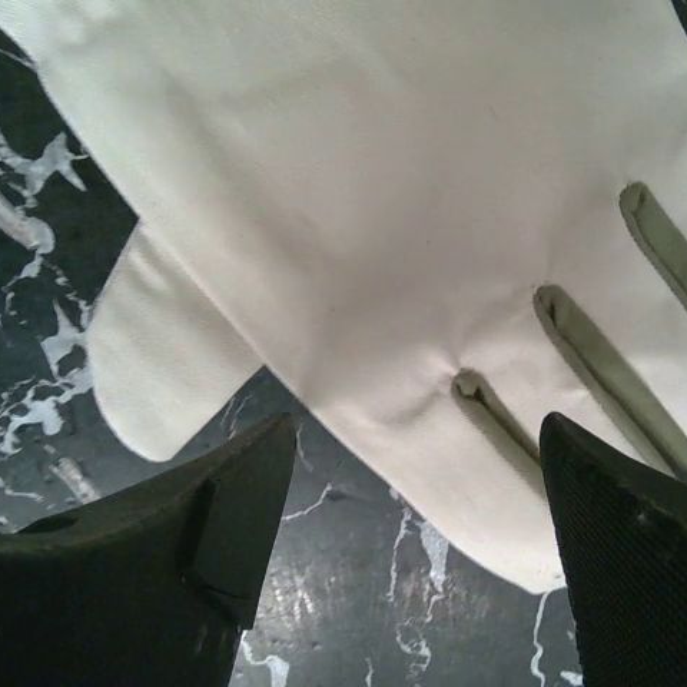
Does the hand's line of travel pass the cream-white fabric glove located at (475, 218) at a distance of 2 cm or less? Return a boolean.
False

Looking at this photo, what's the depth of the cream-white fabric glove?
Seen from the camera, the cream-white fabric glove lies at a depth of 15.0 cm.

